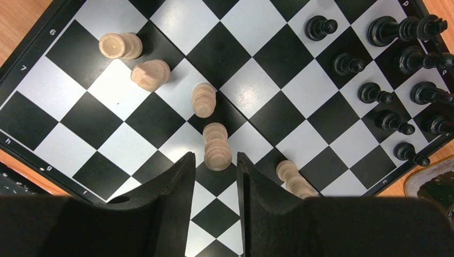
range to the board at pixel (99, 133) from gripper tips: 8.7 centimeters
